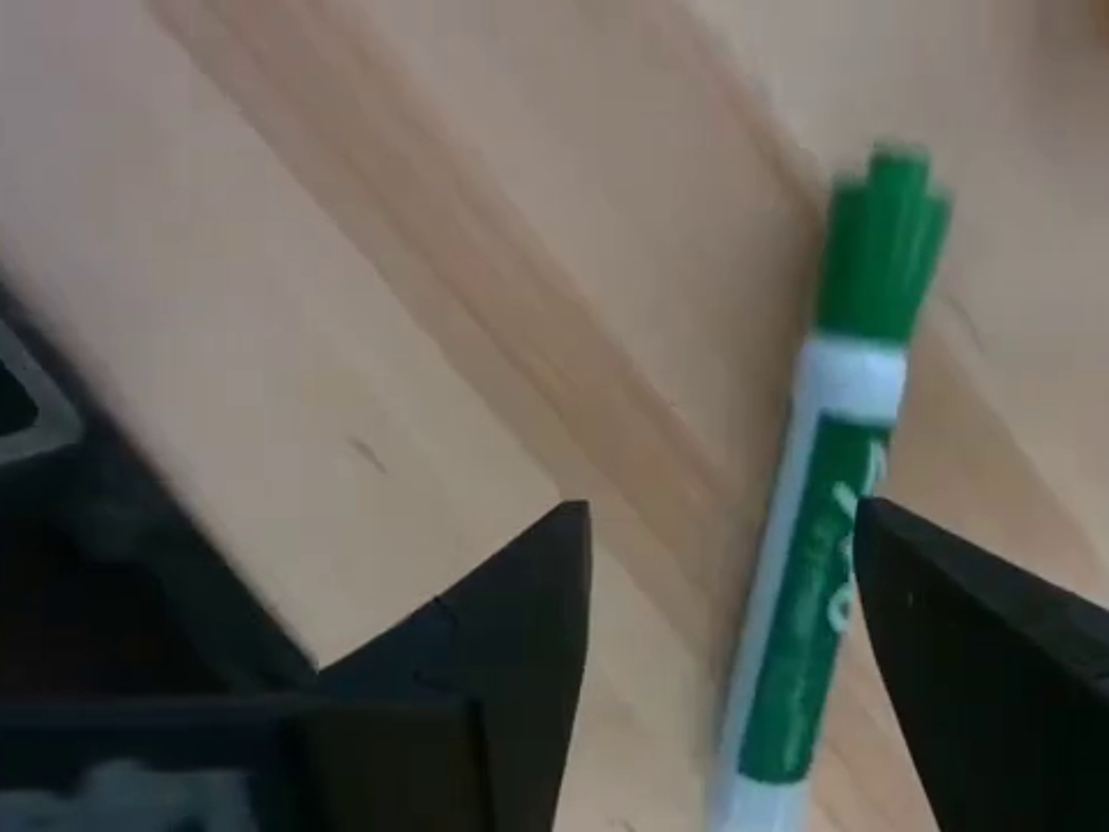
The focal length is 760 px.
> How long is it, the green cap at column 888, row 218, in centimetres?
2.7 centimeters
> Am I right that the green cap at column 888, row 218 is wider than 4 centimeters? Return a boolean.
False
